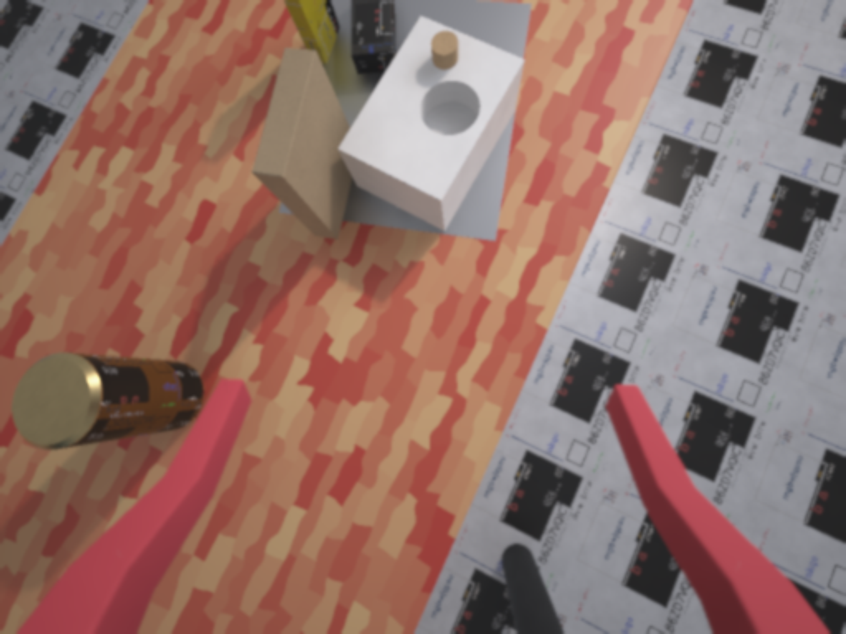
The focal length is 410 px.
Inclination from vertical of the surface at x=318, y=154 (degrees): 0
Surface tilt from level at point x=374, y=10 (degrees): 0
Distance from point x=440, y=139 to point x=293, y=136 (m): 0.119
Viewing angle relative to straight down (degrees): 11
